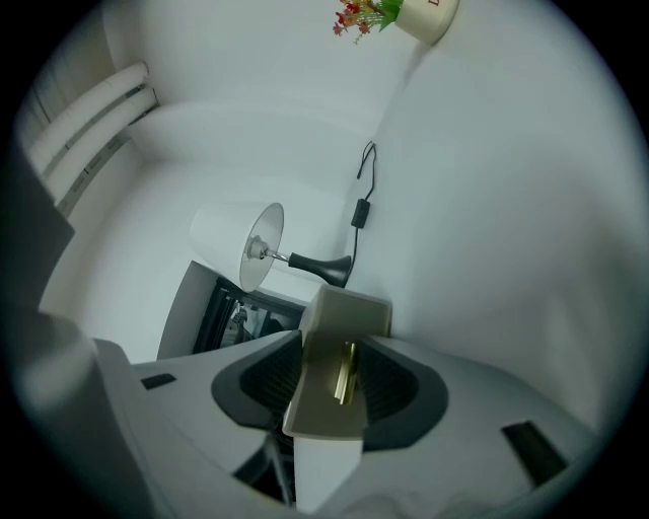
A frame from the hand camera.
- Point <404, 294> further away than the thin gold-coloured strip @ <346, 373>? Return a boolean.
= true
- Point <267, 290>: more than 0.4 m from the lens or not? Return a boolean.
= true
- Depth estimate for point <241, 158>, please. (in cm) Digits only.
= 73.4
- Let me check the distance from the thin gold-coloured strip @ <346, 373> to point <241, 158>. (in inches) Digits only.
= 40.9
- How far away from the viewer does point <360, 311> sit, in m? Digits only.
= 0.113
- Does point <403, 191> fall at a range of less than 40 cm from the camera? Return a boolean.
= true
